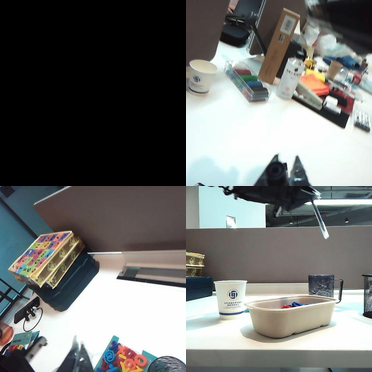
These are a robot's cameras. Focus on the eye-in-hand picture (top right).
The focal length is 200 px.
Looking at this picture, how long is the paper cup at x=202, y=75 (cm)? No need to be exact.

10 centimetres.

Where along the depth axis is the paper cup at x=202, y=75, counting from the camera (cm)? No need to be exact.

54 centimetres.

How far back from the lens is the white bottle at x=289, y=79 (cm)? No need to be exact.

70 centimetres.

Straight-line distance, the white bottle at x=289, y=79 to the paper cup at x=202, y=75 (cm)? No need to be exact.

28 centimetres.

